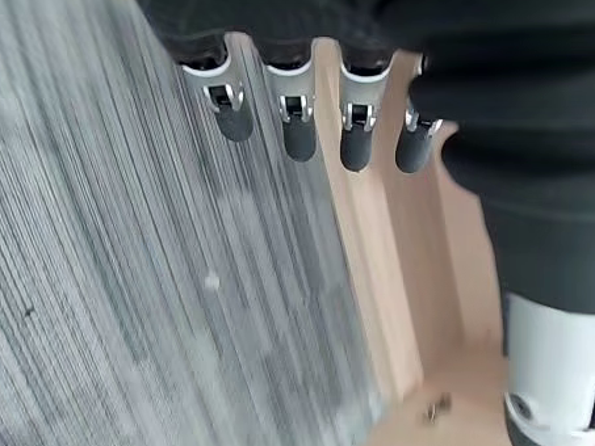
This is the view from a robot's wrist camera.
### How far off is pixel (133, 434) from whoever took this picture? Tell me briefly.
The distance from the camera to pixel (133, 434) is 63.2 cm.

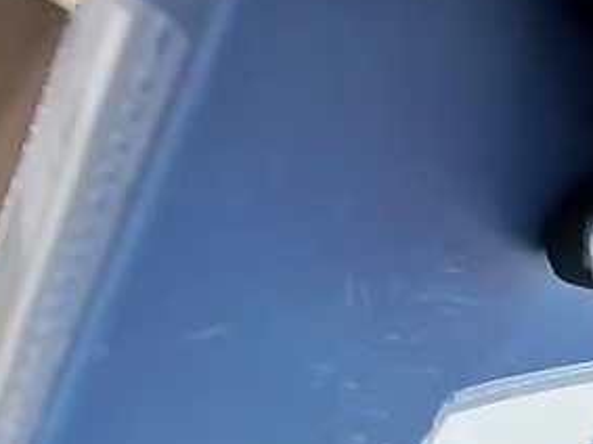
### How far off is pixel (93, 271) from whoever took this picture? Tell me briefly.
The distance from the camera to pixel (93, 271) is 7.1 cm.

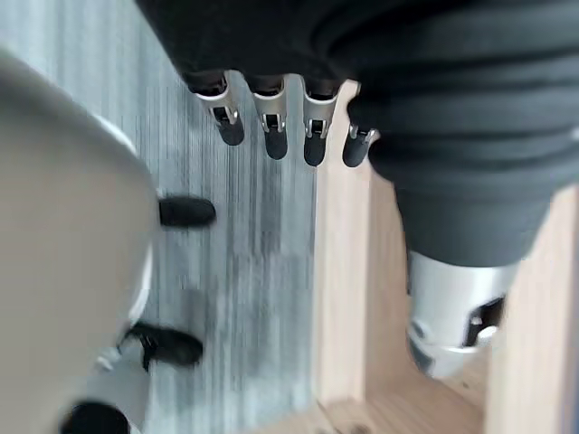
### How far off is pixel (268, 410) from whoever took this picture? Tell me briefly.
The distance from the camera to pixel (268, 410) is 65.9 cm.

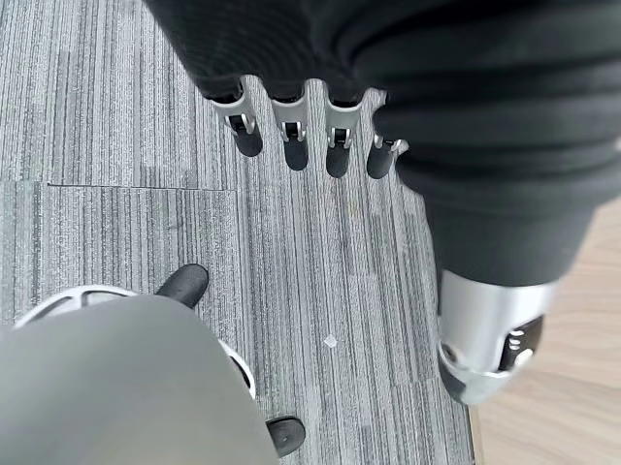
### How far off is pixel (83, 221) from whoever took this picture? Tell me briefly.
The distance from the camera to pixel (83, 221) is 54.6 cm.

